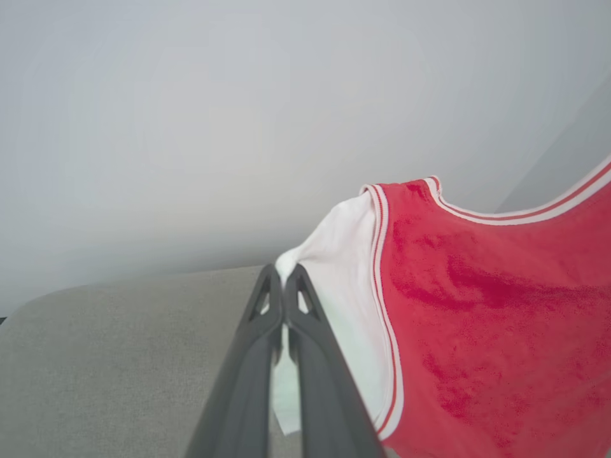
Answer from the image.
Query: Estimate how far from the lens point [172, 299] is.
A: 63.4 cm
B: 97.2 cm
C: 41.4 cm
D: 149.1 cm
Result: C
Query: How far back from the lens is point [172, 195]?
A: 24.3 cm
B: 50.1 cm
C: 103.4 cm
D: 213.4 cm
Result: B
Query: Point [59, 306] — depth?
A: 38.9 cm
B: 25.9 cm
C: 17.3 cm
Result: A
Query: I'd like the distance from the camera to point [550, 24].
A: 38.9 cm
B: 26.8 cm
Result: A
Query: Which is farther from the spot the photo was taken from, point [13, 82] or point [364, 166]?
A: point [13, 82]
B: point [364, 166]
Result: B
Query: Depth of point [256, 193] from the viewer?
A: 6.1 cm
B: 12.5 cm
C: 25.9 cm
D: 53.4 cm
Result: D
